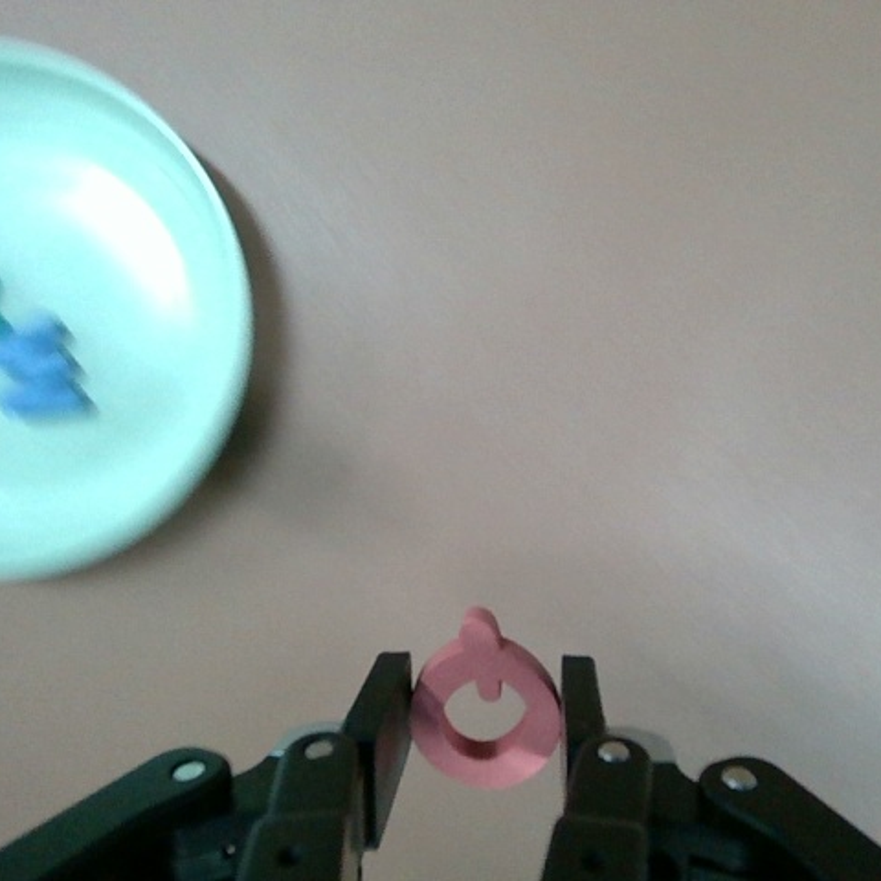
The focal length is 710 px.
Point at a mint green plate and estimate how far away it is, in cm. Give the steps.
Pixel: (68, 184)
Endpoints: (93, 70), (93, 560)
Span in the image = 560 - 70 = 490 px
Physical span ~ 18.5 cm
Depth = focal length * physical span / span in the image = 710 * 18.5 / 490 = 26.8 cm
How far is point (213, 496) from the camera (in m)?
0.296
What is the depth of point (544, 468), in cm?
30.2
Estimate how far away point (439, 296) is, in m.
0.298
